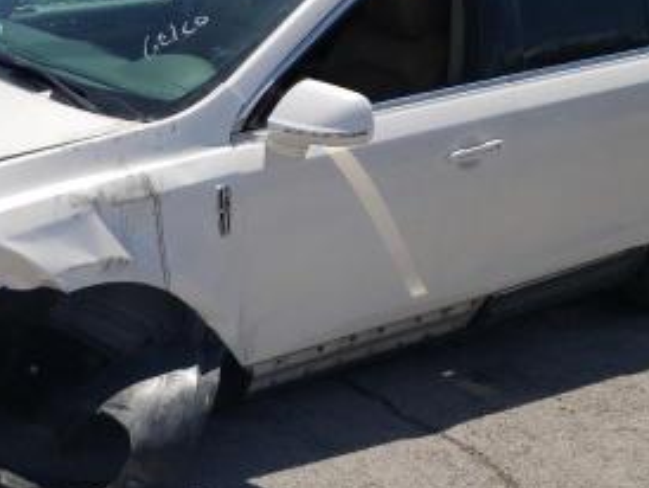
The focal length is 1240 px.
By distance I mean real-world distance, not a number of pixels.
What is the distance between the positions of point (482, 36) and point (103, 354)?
1832 mm

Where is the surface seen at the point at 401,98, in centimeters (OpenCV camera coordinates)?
(26, -50, 432)

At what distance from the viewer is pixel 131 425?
346 centimetres

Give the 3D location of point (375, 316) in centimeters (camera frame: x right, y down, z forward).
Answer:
(17, 25, 430)

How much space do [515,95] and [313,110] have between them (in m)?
1.18

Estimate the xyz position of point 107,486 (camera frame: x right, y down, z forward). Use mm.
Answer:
(-611, 688, 3455)

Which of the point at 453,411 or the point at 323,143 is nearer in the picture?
the point at 323,143

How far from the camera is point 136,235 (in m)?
3.50

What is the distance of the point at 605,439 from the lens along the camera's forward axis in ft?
15.2

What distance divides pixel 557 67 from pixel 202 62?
1.54 m

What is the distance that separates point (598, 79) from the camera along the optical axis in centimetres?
491

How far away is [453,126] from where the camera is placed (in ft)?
14.3

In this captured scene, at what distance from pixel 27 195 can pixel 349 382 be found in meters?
1.86

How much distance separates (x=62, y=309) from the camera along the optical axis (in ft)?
11.9

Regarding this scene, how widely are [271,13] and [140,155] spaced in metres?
0.75

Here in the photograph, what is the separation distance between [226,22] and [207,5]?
14 centimetres

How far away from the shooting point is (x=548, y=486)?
4.19 m

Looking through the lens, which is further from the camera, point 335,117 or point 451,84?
point 451,84

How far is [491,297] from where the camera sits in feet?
15.7

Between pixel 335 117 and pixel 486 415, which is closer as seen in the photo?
pixel 335 117

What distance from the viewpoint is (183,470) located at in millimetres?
3611
